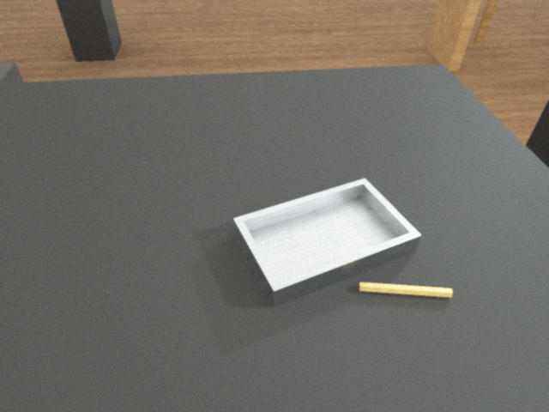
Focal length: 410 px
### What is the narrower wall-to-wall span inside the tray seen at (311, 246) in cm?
7

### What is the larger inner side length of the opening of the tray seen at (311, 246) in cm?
13

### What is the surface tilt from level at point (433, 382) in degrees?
0

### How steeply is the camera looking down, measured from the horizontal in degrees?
42

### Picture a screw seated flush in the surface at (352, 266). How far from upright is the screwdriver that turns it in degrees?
89

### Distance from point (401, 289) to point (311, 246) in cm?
8

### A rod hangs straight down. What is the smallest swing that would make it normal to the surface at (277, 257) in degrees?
0

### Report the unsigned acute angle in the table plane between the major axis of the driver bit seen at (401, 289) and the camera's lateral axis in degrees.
5

